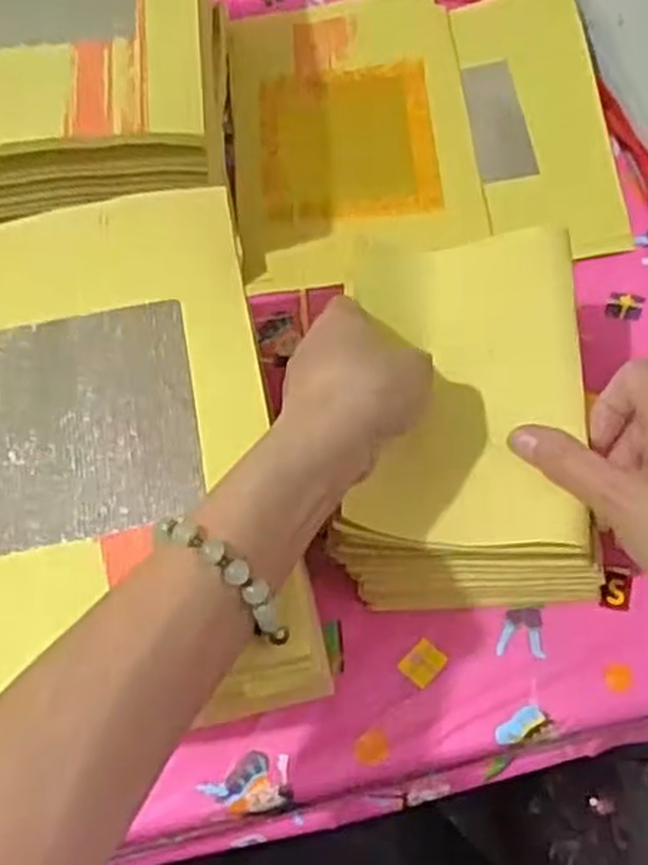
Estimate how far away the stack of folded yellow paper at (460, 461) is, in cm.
43.1
